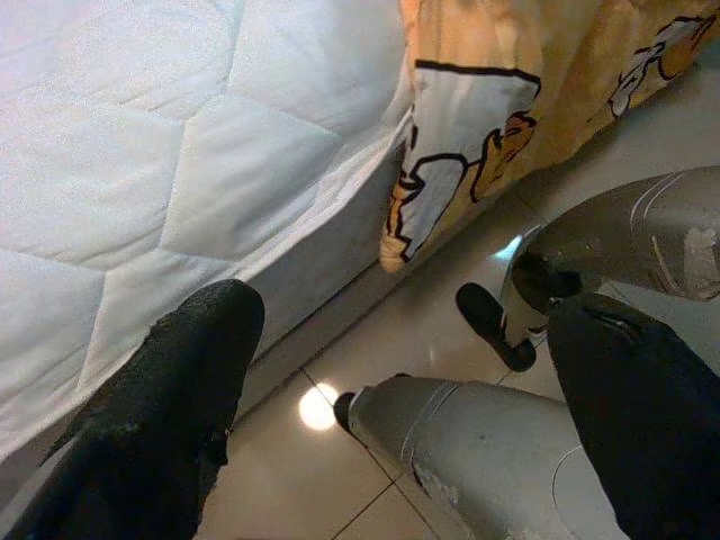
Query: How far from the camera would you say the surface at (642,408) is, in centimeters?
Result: It's 7.2cm away.
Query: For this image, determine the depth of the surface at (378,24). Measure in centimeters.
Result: 32.6cm from the camera.
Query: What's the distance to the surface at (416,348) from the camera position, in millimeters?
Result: 828mm.
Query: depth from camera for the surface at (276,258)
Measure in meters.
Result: About 0.355m from the camera.
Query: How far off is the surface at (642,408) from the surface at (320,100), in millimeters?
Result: I get 298mm.
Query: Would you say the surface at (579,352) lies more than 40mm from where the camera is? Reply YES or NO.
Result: YES
